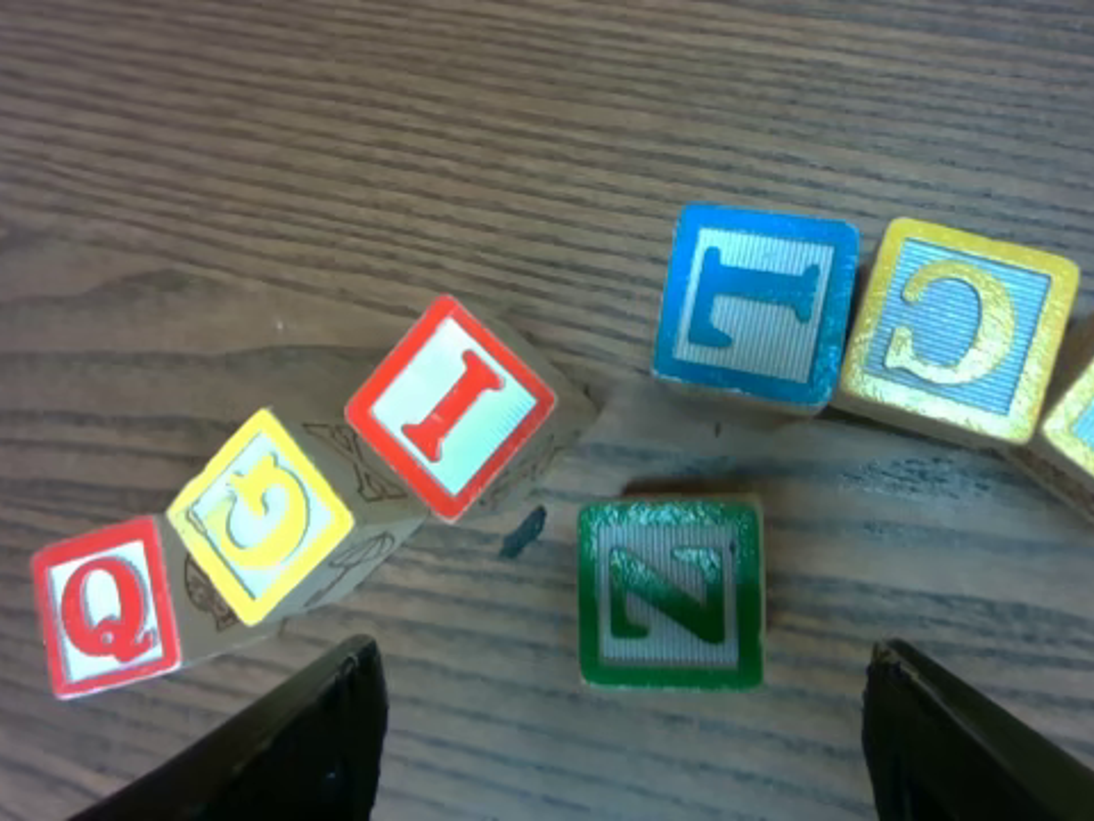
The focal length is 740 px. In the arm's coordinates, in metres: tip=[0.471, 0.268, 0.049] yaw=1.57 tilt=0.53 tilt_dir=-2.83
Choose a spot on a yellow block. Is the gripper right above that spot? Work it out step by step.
Yellow block: at (969, 295)
Where the gripper would land: (645, 635)
Error right in the picture ≈ 0.049 m
Error up in the picture ≈ 0.053 m
Picture right, in the arm's axes = (cos(yaw), sin(yaw)) = (cos(1.57), sin(1.57)) = (0.001, 1.000)
Picture up, in the arm's axes = (-sin(yaw), cos(yaw)) = (-1.000, 0.001)
Move = error right * picture right + error up * picture up = 0.049 * (0.001, 1.000) + 0.053 * (-1.000, 0.001) = (-0.053, 0.049) m
Goal = tip + move = (0.471, 0.268) + (-0.053, 0.049) = (0.418, 0.317) m
Distance to move = sqrt((-0.053)^2 + 0.049^2) = 0.072 m
Lined up (within 0.02 m)? 0.072 >= 0.02, so no
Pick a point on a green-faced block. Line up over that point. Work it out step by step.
Green-faced block: at (668, 584)
Where the gripper would land: (645, 635)
Error right in the picture ≈ 0.004 m
Error up in the picture ≈ 0.008 m
Picture right, in the arm's axes = (cos(yaw), sin(yaw)) = (cos(1.57), sin(1.57)) = (0.001, 1.000)
Picture up, in the arm's axes = (-sin(yaw), cos(yaw)) = (-1.000, 0.001)
Move = error right * picture right + error up * picture up = 0.004 * (0.001, 1.000) + 0.008 * (-1.000, 0.001) = (-0.008, 0.004) m
Goal = tip + move = (0.471, 0.268) + (-0.008, 0.004) = (0.463, 0.272) m
Distance to move = sqrt((-0.008)^2 + 0.004^2) = 0.009 m
Lined up before the move (within 0.02 m)? 0.009 < 0.02, so yes
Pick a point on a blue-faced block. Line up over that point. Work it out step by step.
Blue-faced block: at (760, 274)
Where the gripper would land: (645, 635)
Error right in the picture ≈ 0.018 m
Error up in the picture ≈ 0.058 m
Picture right, in the arm's axes = (cos(yaw), sin(yaw)) = (cos(1.57), sin(1.57)) = (0.001, 1.000)
Picture up, in the arm's axes = (-sin(yaw), cos(yaw)) = (-1.000, 0.001)
Move = error right * picture right + error up * picture up = 0.018 * (0.001, 1.000) + 0.058 * (-1.000, 0.001) = (-0.058, 0.018) m
Goal = tip + move = (0.471, 0.268) + (-0.058, 0.018) = (0.413, 0.286) m
Distance to move = sqrt((-0.058)^2 + 0.018^2) = 0.061 m
Lined up before the move (within 0.02 m)? 0.061 >= 0.02, so no
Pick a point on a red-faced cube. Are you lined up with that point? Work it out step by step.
Red-faced cube: at (468, 409)
Where the gripper would land: (645, 635)
Error right in the picture ≈ -0.031 m
Error up in the picture ≈ 0.036 m
Picture right, in the arm's axes = (cos(yaw), sin(yaw)) = (cos(1.57), sin(1.57)) = (0.001, 1.000)
Picture up, in the arm's axes = (-sin(yaw), cos(yaw)) = (-1.000, 0.001)
Move = error right * picture right + error up * picture up = -0.031 * (0.001, 1.000) + 0.036 * (-1.000, 0.001) = (-0.036, -0.031) m
Goal = tip + move = (0.471, 0.268) + (-0.036, -0.031) = (0.435, 0.237) m
Distance to move = sqrt((-0.036)^2 + (-0.031)^2) = 0.048 m
Lined up (within 0.02 m)? 0.048 >= 0.02, so no
